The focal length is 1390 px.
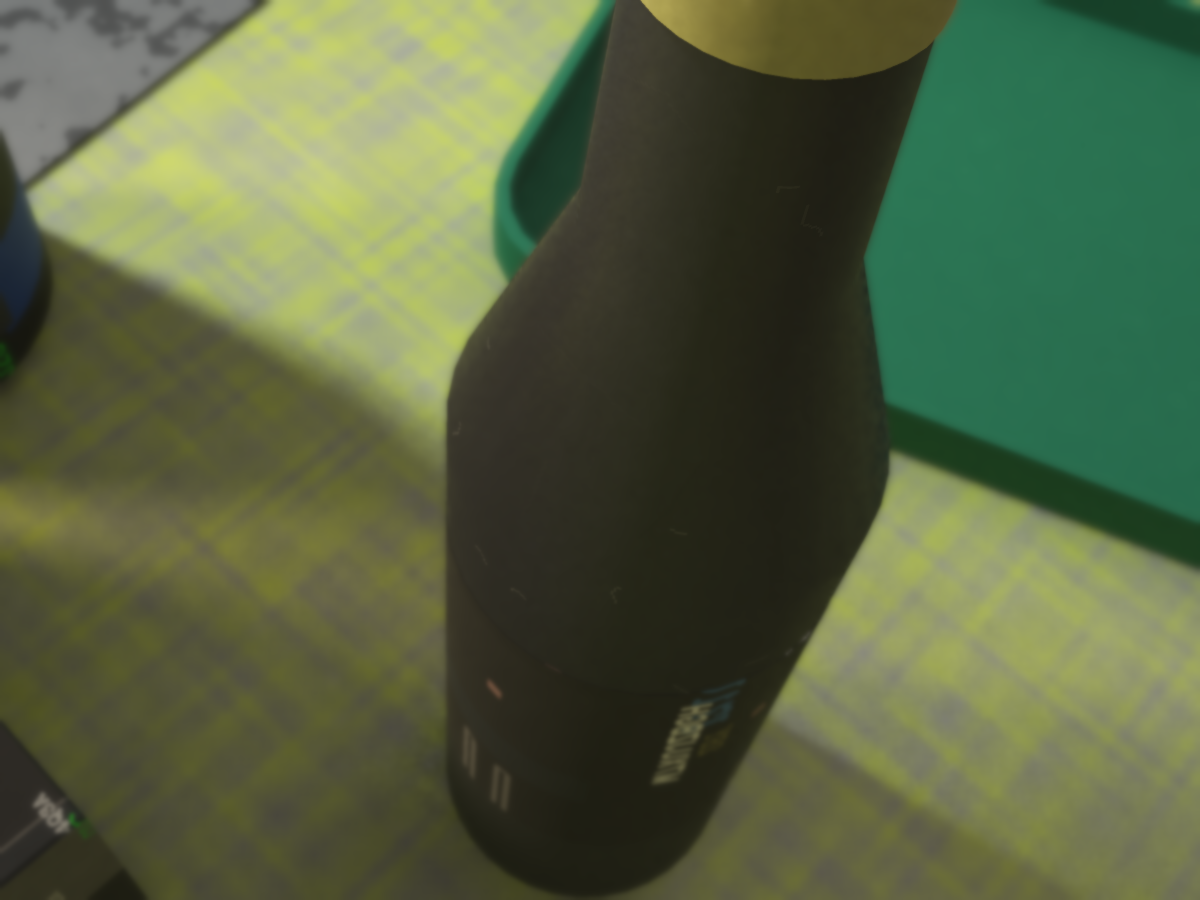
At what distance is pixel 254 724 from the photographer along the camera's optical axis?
0.988 feet

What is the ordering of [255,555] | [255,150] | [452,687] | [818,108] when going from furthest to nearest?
1. [255,150]
2. [255,555]
3. [452,687]
4. [818,108]

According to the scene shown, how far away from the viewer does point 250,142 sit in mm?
386

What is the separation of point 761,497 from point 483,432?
0.117 ft

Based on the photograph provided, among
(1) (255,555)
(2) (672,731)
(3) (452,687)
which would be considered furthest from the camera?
(1) (255,555)

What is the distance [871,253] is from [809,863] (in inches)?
6.63

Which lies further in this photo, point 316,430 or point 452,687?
point 316,430

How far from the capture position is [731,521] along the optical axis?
0.527 feet

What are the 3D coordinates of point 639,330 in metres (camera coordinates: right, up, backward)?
(0.004, 0.013, -0.146)

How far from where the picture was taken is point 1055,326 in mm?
375

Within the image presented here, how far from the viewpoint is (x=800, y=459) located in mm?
159

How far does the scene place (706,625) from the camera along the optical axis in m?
0.171

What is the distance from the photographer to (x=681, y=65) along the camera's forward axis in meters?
0.118

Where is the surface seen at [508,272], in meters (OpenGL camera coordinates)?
(-0.024, 0.047, -0.366)

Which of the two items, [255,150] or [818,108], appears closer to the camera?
[818,108]

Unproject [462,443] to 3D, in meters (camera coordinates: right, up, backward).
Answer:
(-0.017, 0.001, -0.177)

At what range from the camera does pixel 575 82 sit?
39.5cm

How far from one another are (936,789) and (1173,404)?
0.129m

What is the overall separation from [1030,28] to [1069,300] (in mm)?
107

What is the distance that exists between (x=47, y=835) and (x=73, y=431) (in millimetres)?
134

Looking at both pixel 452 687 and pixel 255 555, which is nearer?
pixel 452 687

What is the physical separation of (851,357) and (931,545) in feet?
0.637

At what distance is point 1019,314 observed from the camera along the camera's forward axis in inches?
14.81
